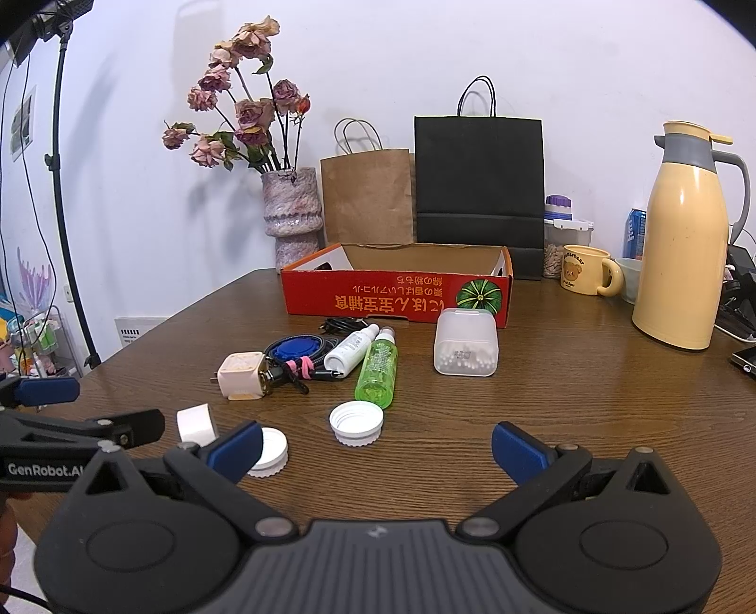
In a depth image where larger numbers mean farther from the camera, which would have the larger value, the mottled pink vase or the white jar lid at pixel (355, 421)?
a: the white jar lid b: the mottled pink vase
b: the mottled pink vase
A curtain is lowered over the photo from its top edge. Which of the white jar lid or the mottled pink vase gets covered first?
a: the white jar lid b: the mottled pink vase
b: the mottled pink vase
